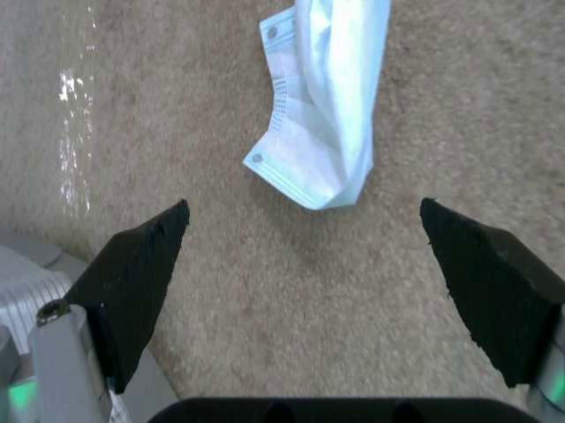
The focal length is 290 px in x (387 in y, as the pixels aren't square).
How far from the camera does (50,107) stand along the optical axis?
0.907ft

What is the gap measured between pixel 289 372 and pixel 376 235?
0.095m

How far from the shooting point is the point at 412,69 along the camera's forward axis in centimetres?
18.0

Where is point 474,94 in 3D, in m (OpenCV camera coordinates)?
(0.115, -0.053, 0.170)

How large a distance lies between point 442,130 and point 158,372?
0.815ft

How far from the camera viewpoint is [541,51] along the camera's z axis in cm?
16.1

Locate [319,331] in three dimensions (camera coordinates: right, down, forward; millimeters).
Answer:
(26, 62, 197)

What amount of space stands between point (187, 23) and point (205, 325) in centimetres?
18.2

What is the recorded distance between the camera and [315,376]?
0.198 m

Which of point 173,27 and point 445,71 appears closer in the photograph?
point 445,71

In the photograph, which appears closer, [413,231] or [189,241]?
[413,231]

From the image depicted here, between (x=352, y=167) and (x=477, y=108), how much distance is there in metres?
0.083

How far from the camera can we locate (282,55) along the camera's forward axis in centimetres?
19.7

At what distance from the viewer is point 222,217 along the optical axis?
220mm

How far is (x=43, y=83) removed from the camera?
0.280 meters

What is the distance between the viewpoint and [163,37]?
237mm

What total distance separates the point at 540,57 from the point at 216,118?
0.676ft

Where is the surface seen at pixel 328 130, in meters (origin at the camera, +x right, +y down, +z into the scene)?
(0.027, -0.036, 0.172)

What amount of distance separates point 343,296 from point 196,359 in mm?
123

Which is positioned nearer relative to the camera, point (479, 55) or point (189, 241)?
point (479, 55)

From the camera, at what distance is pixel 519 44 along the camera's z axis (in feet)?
0.538
